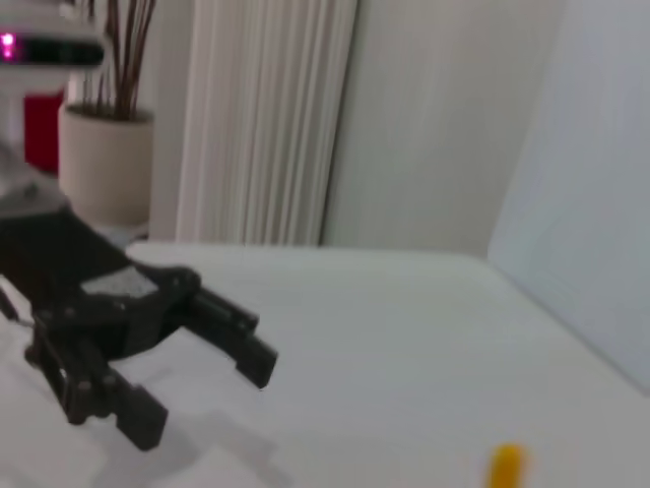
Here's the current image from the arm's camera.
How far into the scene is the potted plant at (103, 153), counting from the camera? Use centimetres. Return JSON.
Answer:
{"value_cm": 210.2}
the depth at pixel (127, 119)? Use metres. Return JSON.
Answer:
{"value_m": 2.226}
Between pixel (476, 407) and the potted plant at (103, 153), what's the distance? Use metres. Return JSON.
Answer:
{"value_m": 1.913}
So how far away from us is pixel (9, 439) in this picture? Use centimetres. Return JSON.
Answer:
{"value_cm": 36.0}
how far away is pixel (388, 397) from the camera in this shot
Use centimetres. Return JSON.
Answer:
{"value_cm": 45.6}
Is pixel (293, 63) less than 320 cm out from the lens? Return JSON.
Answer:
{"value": true}
